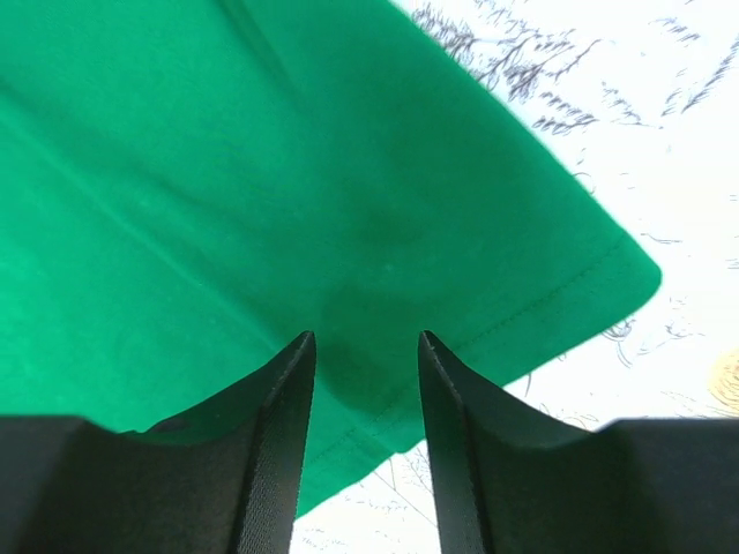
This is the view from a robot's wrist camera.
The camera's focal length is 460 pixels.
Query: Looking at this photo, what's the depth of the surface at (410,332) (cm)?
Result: It's about 16.1 cm away.
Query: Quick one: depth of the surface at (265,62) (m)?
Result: Estimated at 0.131 m.
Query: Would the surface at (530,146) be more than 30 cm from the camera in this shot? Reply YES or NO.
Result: NO
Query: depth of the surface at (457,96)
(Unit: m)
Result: 0.128 m.
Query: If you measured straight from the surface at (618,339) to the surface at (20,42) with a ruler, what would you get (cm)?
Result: Straight line: 21.1 cm.
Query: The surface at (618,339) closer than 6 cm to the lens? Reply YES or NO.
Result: NO
